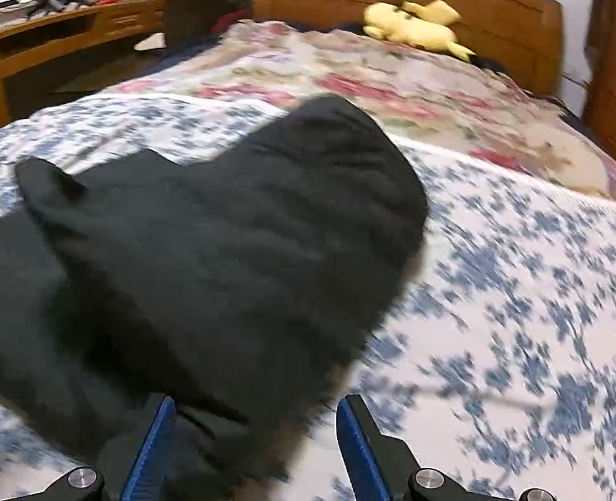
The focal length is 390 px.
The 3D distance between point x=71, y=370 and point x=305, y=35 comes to 152 cm.
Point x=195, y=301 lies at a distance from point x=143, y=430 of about 7 cm.
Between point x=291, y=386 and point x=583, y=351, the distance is 24 cm.
